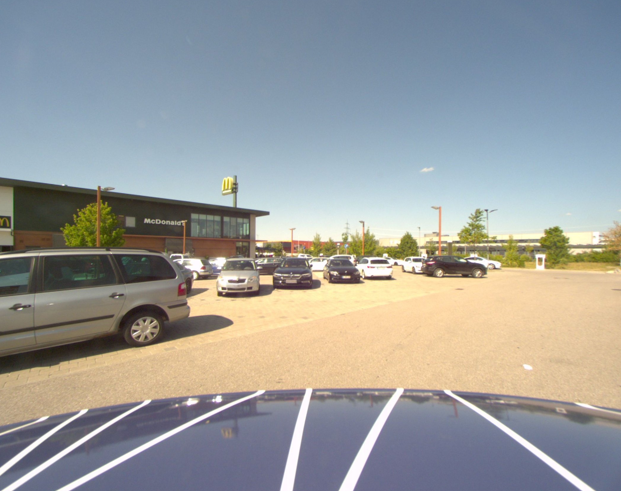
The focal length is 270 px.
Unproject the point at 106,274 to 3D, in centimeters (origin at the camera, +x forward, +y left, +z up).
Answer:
(434, 331, -48)

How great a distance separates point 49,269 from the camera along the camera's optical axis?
3985mm

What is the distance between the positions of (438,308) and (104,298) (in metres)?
8.68

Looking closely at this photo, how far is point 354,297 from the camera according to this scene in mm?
10913

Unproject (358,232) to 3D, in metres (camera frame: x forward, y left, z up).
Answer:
(37.72, -6.66, 1.70)

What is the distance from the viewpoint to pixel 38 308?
3806 millimetres

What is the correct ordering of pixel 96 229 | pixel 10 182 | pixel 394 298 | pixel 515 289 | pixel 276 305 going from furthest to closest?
pixel 10 182 > pixel 96 229 > pixel 515 289 > pixel 394 298 > pixel 276 305

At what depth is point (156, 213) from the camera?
126 ft

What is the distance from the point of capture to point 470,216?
2749cm

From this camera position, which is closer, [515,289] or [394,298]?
[394,298]

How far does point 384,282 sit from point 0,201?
39909 millimetres

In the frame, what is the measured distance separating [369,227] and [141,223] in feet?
103

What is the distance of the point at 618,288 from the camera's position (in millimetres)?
12686

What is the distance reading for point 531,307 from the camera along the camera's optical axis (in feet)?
27.5

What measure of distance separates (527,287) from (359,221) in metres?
23.0

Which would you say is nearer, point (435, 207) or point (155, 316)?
point (155, 316)

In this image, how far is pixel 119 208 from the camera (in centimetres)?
3553

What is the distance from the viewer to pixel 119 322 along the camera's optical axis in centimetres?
443

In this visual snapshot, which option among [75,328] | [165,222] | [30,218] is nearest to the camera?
[75,328]

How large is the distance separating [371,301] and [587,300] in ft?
24.5

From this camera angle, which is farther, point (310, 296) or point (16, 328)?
point (310, 296)

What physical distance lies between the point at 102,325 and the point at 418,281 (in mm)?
16281

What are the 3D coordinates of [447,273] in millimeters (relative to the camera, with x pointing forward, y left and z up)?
(18780, -9554, -1964)
